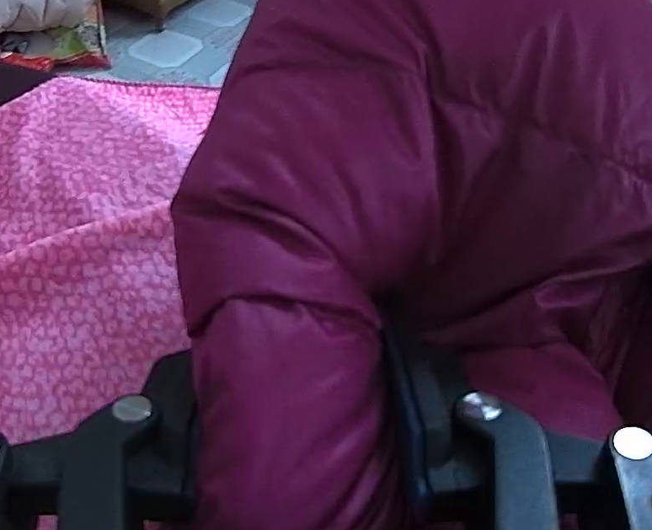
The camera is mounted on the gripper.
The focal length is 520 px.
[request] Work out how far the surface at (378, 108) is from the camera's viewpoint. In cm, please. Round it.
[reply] about 10 centimeters
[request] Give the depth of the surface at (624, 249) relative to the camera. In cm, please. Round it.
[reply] about 12 centimeters
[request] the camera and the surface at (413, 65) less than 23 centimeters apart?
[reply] yes
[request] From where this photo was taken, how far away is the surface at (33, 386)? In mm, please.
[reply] about 157 millimeters
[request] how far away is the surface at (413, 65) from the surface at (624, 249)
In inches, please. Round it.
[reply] about 3 inches
